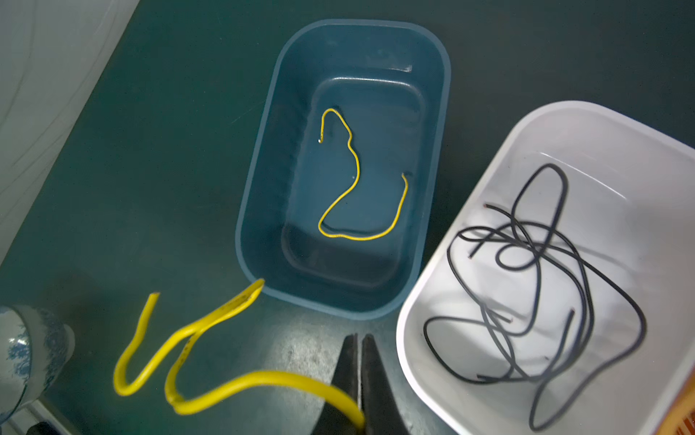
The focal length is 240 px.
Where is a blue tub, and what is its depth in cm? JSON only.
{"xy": [367, 68], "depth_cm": 27.1}
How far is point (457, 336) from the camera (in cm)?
23.4
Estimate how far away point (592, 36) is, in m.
0.255
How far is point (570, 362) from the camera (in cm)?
21.3
